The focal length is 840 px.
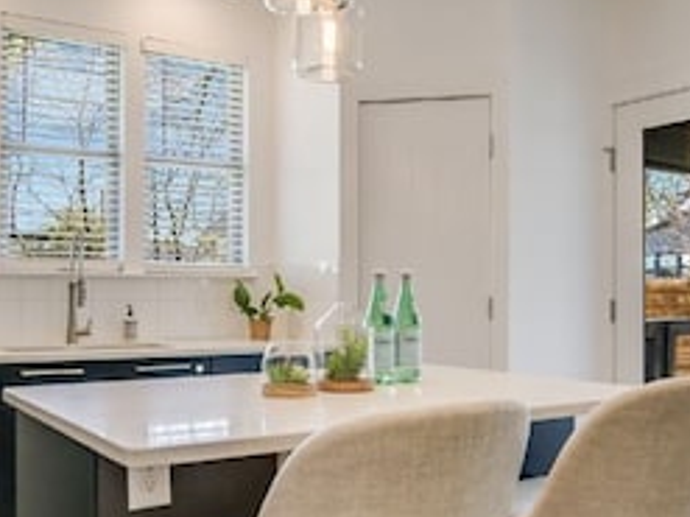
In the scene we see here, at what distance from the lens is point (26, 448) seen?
6.64 feet

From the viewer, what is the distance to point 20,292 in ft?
13.2

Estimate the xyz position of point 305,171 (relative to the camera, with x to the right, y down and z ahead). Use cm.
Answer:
(-22, -46, 455)

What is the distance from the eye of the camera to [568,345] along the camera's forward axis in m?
4.31

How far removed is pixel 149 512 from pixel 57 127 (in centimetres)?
299

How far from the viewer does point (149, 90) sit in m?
4.42

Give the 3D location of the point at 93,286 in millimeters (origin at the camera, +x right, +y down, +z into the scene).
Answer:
(-1295, 147, 4234)

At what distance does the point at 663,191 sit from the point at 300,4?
2674 mm

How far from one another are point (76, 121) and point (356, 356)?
2.64 metres

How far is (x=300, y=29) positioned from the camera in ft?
8.38

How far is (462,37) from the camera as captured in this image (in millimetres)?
4210

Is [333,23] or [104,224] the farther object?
[104,224]

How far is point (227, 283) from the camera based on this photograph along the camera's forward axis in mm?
4669

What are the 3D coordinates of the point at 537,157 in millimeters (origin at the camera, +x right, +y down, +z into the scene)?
(941, -489, 4200)

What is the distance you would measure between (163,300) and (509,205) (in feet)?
6.13

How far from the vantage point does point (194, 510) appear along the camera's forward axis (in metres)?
1.68

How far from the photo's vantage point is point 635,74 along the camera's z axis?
14.3 ft

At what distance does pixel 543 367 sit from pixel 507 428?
300 centimetres

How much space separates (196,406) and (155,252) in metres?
2.65

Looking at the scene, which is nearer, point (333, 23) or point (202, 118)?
point (333, 23)
